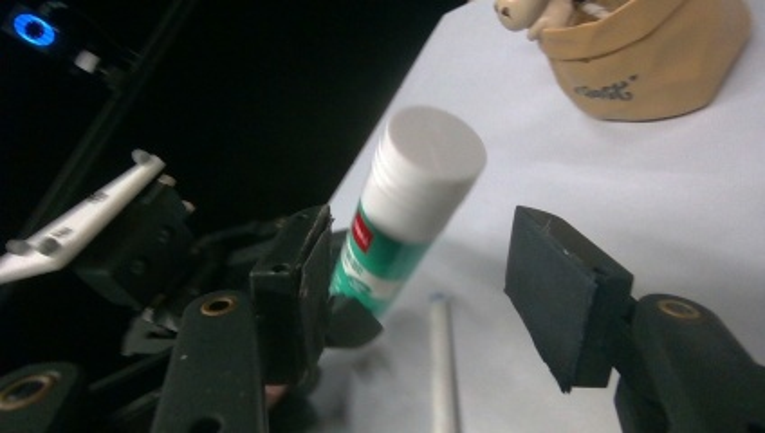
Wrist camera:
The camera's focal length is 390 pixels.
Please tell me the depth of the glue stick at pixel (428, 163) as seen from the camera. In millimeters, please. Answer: approximately 87 mm
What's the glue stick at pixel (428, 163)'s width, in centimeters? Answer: approximately 2.2 cm
